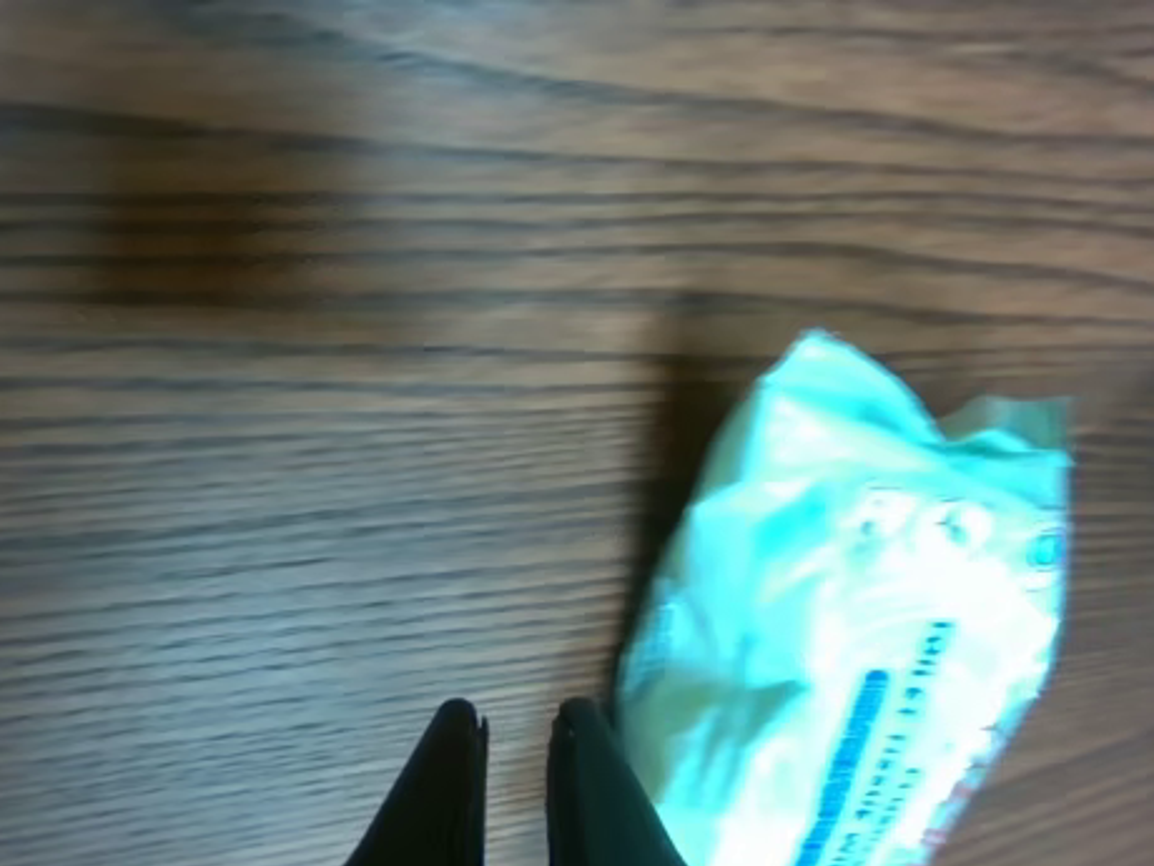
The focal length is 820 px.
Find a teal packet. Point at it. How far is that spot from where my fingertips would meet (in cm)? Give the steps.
Where the fingertips would meet: at (500, 742), depth ~ 9.5 cm
Teal packet: at (836, 663), depth ~ 13.0 cm
Forward = object depth - fingertip depth = 13.0 - 9.5 = 3.5 cm
Right of the fingertips ~ 5.3 cm
Down from the fingertips ~ 0.0 cm
Total distance = sqrt(forward**2 + right**2 + down**2) = sqrt(3.5**2 + 5.3**2 + 0.0**2) = 6.4 cm
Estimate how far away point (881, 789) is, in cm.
13.7
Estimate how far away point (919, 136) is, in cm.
13.9
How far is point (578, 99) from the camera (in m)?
0.122
